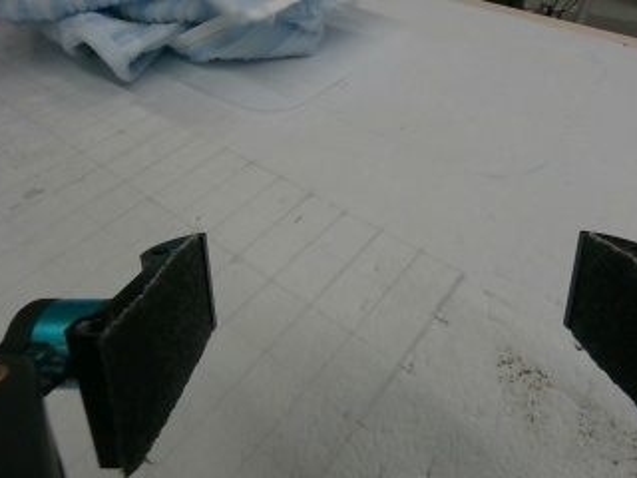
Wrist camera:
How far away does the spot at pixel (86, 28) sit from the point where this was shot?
Approx. 274 mm
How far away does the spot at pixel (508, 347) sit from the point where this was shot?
Approx. 144 mm
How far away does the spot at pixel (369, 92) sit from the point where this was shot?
Approx. 263 mm
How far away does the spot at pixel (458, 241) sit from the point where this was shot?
Approx. 178 mm
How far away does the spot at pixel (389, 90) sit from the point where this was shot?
Approx. 263 mm
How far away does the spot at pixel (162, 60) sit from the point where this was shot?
Approx. 299 mm
